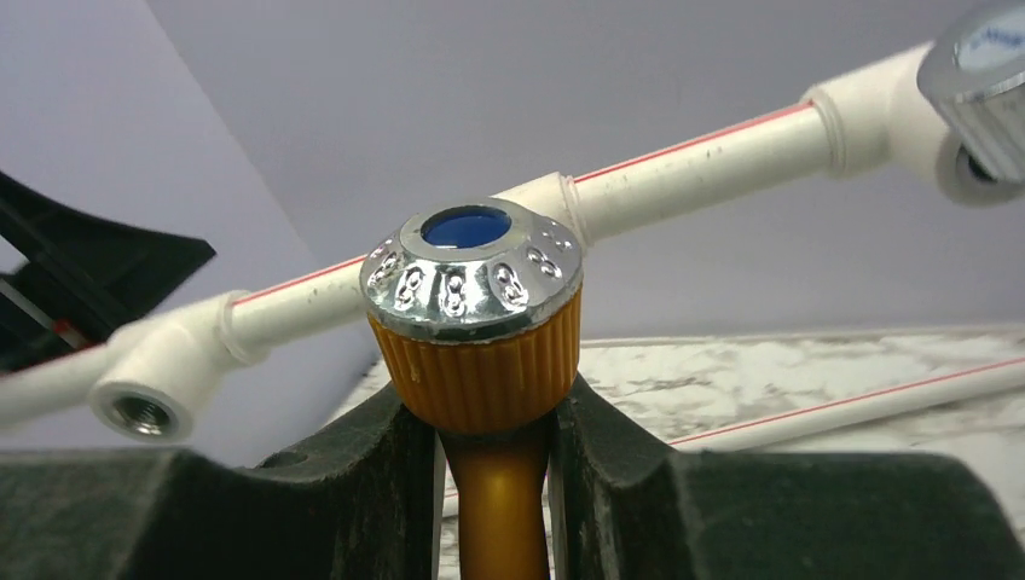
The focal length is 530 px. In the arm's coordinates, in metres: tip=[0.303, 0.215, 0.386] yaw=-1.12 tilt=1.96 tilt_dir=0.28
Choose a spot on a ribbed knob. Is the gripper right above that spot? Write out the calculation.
Ribbed knob: pixel (973, 65)
Spot straight below the gripper: below the image
Gap right in the image ≈ 0.120 m
Gap up in the image ≈ -0.011 m, after correcting for the viewing angle (in raw pixels, the point is above the landing spot)
Image right, in the arm's axes = (cos(yaw), sin(yaw)) = (cos(-1.12), sin(-1.12)) = (0.436, -0.900)
Image up, in the arm's axes = (-sin(yaw), cos(yaw)) = (0.900, 0.436)
Move = gap right × image right + gap up × image up = 0.120 × (0.436, -0.900) + (-0.011) × (0.900, 0.436) = (0.042, -0.113) m
Goal = tip + move = (0.303, 0.215) + (0.042, -0.113) = (0.345, 0.102) m
Length of the move = √(0.042² + (-0.113)²) = 0.121 m
Lined up (within 0.02 m)? 0.121 ≥ 0.02, so no
